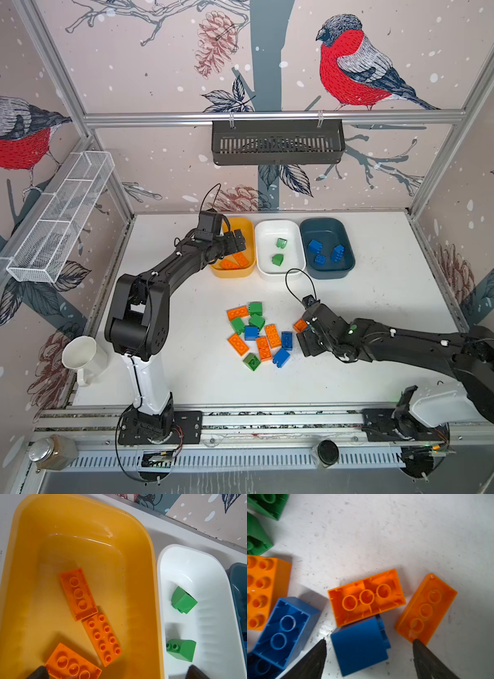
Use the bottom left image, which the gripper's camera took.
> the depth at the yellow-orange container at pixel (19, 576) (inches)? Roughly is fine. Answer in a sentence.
The depth at the yellow-orange container at pixel (19, 576) is 5 in.
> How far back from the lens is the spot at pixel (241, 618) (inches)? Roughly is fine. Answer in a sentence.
The camera sees the spot at pixel (241, 618) at a depth of 15 in.
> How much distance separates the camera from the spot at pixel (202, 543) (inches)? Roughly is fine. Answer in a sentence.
Looking through the camera, the spot at pixel (202, 543) is about 15 in away.
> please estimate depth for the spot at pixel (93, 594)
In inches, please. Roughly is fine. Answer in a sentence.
Seen from the camera, the spot at pixel (93, 594) lies at a depth of 8 in.
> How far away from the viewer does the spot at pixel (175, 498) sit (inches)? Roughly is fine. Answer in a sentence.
From where the picture was taken, the spot at pixel (175, 498) is about 13 in away.
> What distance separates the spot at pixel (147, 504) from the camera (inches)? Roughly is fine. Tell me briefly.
The depth of the spot at pixel (147, 504) is 13 in.
